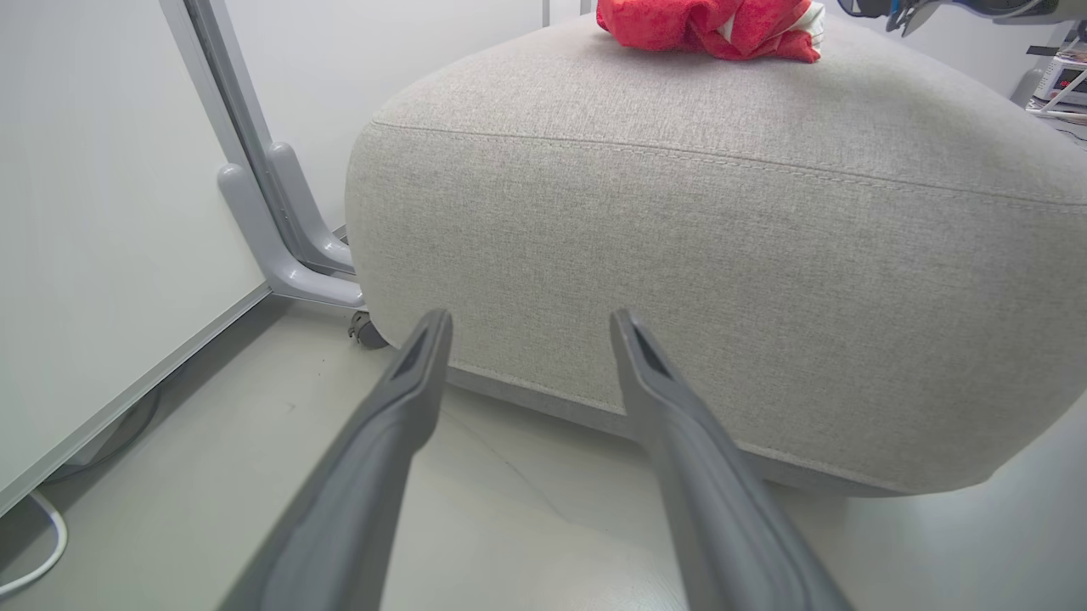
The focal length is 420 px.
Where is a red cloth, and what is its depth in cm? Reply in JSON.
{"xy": [650, 24], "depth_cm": 28.9}
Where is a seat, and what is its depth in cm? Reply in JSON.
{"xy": [825, 210], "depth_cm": 22.5}
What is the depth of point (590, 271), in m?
0.282
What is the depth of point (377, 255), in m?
0.356
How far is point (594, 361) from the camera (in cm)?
32.6
